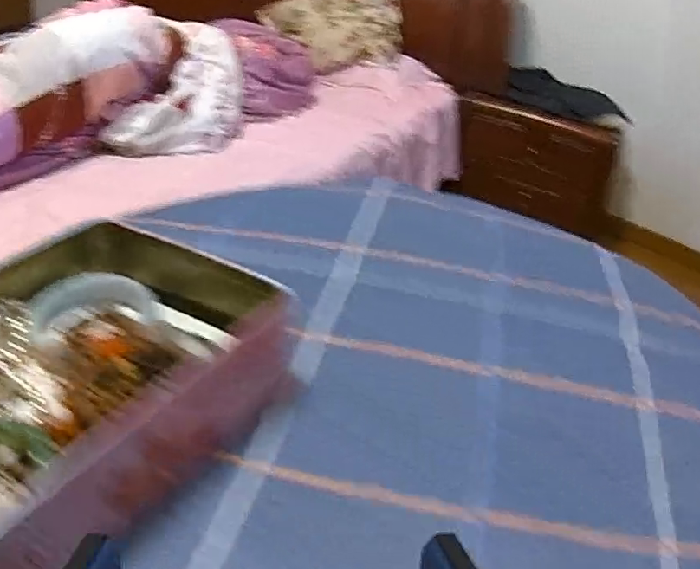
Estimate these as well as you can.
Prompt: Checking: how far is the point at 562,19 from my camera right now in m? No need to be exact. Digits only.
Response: 1.67

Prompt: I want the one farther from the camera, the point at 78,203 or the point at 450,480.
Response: point at 78,203

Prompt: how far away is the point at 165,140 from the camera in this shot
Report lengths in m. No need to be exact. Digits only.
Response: 0.97

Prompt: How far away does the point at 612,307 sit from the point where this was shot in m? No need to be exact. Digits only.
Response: 0.32

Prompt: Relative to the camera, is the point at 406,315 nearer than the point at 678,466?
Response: no

